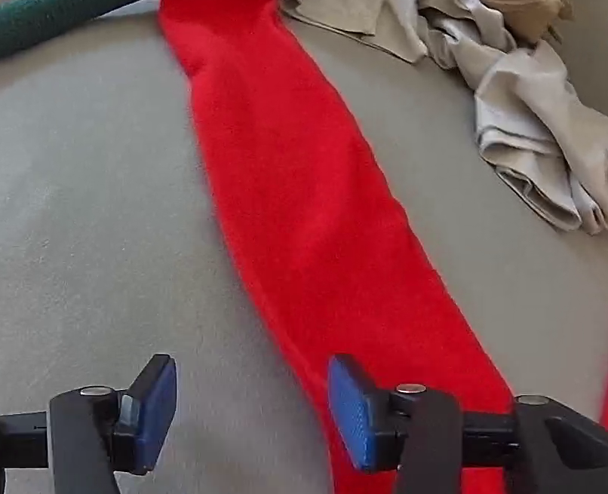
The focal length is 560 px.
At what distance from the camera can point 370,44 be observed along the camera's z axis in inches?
15.04

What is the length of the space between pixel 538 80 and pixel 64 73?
33.7 cm

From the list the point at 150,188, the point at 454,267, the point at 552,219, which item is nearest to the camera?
the point at 150,188

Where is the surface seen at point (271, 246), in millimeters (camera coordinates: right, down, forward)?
(-13, 0, 220)

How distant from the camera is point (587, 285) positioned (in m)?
0.381

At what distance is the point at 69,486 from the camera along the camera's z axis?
68 millimetres

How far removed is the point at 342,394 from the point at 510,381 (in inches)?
7.43

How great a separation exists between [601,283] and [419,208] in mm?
197

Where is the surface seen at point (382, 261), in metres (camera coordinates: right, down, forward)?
(0.035, 0.007, 0.253)

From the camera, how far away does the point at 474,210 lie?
1.118 ft

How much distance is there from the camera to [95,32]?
25.4 cm

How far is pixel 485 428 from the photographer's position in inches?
3.73

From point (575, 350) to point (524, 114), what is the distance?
18.3 centimetres

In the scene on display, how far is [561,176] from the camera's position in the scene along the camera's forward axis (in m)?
0.409

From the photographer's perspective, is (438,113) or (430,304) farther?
(438,113)

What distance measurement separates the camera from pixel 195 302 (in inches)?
7.65

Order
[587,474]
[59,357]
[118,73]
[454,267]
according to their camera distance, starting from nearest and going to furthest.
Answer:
[587,474] < [59,357] < [118,73] < [454,267]

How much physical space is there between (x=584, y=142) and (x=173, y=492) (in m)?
0.393

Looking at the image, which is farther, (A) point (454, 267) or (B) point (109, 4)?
(A) point (454, 267)

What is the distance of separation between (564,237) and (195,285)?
1.008 feet

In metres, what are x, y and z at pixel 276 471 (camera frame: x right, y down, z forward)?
(-0.008, 0.074, 0.175)

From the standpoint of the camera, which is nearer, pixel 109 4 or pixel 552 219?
pixel 109 4

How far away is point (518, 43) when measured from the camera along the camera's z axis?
43.0cm
